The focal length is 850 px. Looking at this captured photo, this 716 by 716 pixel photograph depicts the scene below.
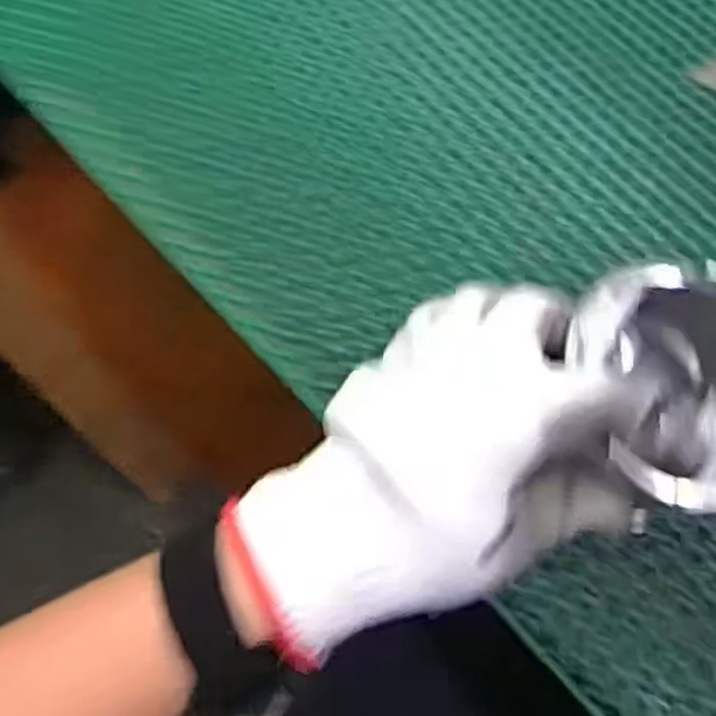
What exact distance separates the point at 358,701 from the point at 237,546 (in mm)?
334

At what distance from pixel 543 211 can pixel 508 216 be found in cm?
1.9

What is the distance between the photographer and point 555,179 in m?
0.448

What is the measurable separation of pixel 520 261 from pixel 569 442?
0.516 ft

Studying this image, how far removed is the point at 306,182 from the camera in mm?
459

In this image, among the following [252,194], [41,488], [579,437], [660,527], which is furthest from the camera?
[41,488]

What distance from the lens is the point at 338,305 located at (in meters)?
0.428

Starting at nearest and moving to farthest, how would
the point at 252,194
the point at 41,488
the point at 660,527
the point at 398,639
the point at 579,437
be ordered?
the point at 579,437 < the point at 660,527 < the point at 252,194 < the point at 398,639 < the point at 41,488

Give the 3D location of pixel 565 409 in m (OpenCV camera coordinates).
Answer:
(0.070, 0.017, 0.285)

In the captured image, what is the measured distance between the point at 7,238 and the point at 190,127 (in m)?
0.345

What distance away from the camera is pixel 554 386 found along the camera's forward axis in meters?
0.292

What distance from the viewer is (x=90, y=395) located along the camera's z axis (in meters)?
0.873

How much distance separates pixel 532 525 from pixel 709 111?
291 millimetres

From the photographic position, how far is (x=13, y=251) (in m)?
0.757

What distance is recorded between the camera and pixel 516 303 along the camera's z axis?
12.24 inches

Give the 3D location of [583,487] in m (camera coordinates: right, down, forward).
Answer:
(0.082, 0.046, 0.307)

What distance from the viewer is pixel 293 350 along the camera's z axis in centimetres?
42.4

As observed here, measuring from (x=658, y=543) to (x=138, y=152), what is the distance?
0.334m

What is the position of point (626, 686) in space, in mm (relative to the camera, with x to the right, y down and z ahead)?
(112, 135, 359)

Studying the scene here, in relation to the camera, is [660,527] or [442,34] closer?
[660,527]

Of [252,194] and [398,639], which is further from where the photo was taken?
[398,639]

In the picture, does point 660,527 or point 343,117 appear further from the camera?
point 343,117

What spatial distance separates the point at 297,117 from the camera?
1.547 feet
